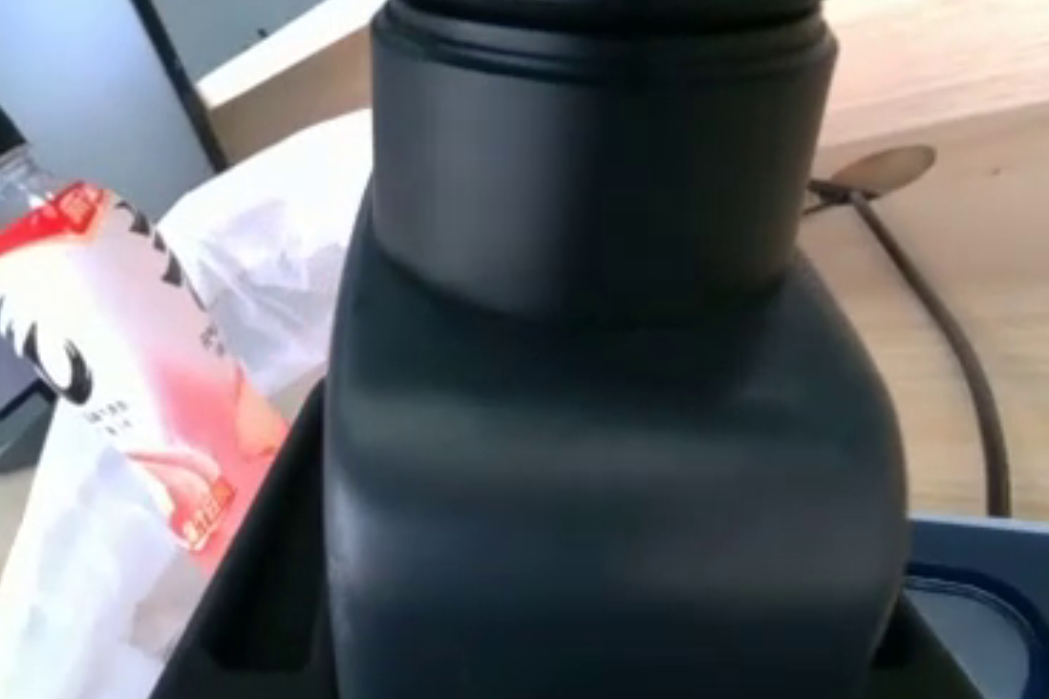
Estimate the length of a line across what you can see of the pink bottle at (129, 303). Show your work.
Real size ≈ 6.1 cm
Opposite edges: (43, 376), (177, 264)
Size in the image = √((177 − 43)² + (376 − 264)²) = 175 px
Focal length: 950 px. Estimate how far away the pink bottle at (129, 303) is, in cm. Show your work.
Distance = focal length × real size ÷ size in the image = 950 × 6.1 ÷ 175 = 33.1 cm
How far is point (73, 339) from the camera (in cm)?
32.1
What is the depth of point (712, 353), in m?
0.061
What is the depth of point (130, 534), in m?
0.413
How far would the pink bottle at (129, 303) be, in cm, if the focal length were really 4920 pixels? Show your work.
Distance = focal length × real size ÷ size in the image = 4920 × 6.1 ÷ 175 = 171.5 cm
